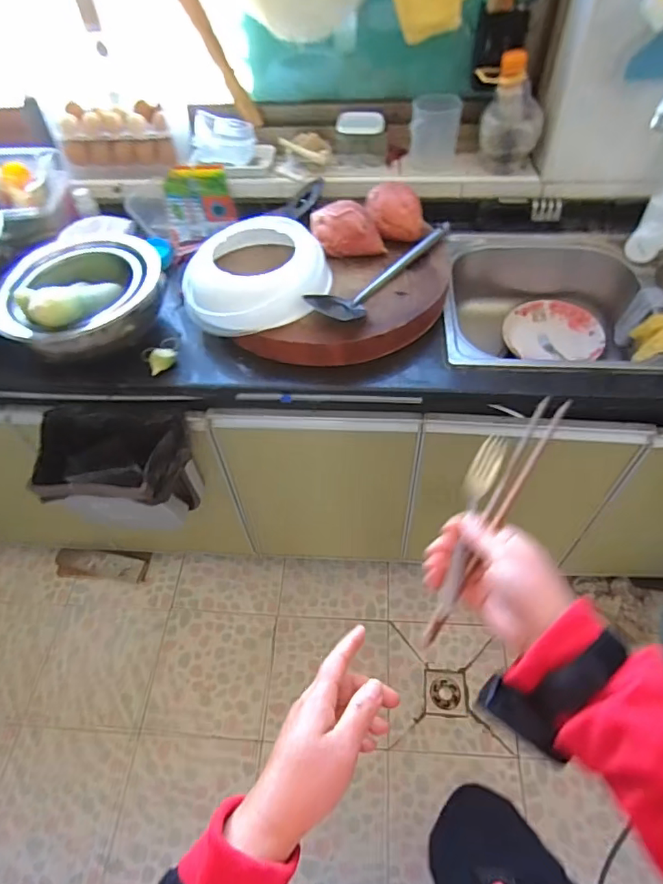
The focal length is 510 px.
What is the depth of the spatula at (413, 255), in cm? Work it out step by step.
Edge pixels: (304, 301), (450, 226)
Physical span ~ 27.3 cm
Span in the image = sqrt((450 - 304)**2 + (301 - 226)**2) = 164 px
Distance = focal length * physical span / span in the image = 510 * 27.3 / 164 = 84.9 cm
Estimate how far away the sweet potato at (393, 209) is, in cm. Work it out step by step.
Edge pixels: (366, 211), (422, 211)
Physical span ~ 10.0 cm
Span in the image = 422 - 366 = 56 px
Distance = focal length * physical span / span in the image = 510 * 10.0 / 56 = 91.1 cm
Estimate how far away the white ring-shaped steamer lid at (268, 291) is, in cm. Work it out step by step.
Edge pixels: (182, 277), (332, 277)
Physical span ~ 25.1 cm
Span in the image = 332 - 182 = 150 px
Distance = focal length * physical span / span in the image = 510 * 25.1 / 150 = 85.3 cm
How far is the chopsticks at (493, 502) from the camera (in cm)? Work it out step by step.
Edge pixels: (567, 400), (426, 646)
Physical span ~ 24.8 cm
Span in the image = sqrt((567 - 426)**2 + (646 - 400)**2) = 284 px
Distance = focal length * physical span / span in the image = 510 * 24.8 / 284 = 44.5 cm
